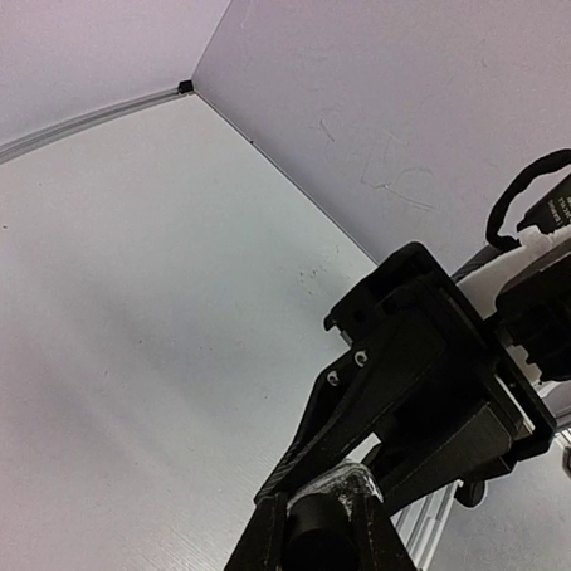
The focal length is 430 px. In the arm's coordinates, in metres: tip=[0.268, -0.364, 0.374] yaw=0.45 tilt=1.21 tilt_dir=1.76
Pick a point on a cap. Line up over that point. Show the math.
Cap: pixel (316, 547)
Spot straight below the gripper: (325, 510)
Error right in the image ~ -0.013 m
Error up in the image ~ -0.011 m
Image right, in the arm's axes = (cos(yaw), sin(yaw)) = (cos(0.45), sin(0.45)) = (0.900, 0.435)
Image up, in the arm's axes = (-sin(yaw), cos(yaw)) = (-0.435, 0.900)
Move = error right * image right + error up * image up = -0.013 * (0.900, 0.435) + (-0.011) * (-0.435, 0.900) = (-0.007, -0.016) m
Target = tip + move = (0.268, -0.364) + (-0.007, -0.016) = (0.261, -0.380) m
Distance to move = sqrt((-0.007)**2 + (-0.016)**2) = 0.017 m
Lined up already (within 0.02 m)? 0.017 < 0.02, so yes
